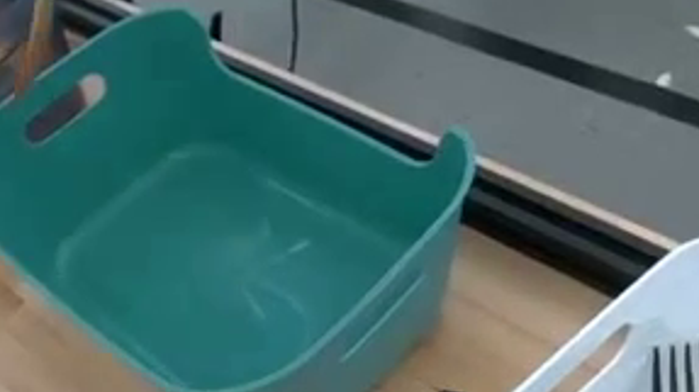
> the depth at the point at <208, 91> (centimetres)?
Depth: 40.0 centimetres.
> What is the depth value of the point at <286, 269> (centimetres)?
It's roughly 36.2 centimetres from the lens.
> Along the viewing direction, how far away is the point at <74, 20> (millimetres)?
522 millimetres, roughly.
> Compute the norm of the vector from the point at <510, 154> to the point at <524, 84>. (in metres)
Roughly 0.212 metres.
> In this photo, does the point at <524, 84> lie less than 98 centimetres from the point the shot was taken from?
No
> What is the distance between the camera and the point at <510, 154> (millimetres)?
1576 millimetres from the camera.
